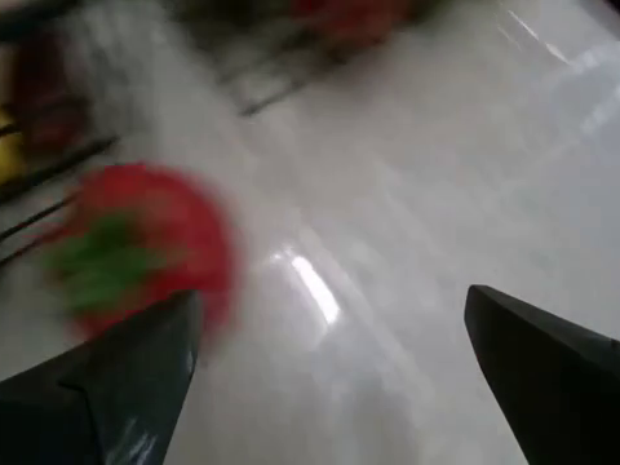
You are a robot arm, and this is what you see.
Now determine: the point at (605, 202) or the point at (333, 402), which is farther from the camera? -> point at (605, 202)
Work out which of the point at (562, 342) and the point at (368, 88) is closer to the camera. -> point at (562, 342)
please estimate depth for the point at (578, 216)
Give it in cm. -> 22.3
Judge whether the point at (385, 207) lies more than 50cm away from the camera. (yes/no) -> No.
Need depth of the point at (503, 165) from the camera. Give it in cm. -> 23.1
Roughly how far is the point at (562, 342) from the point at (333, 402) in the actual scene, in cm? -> 12.4
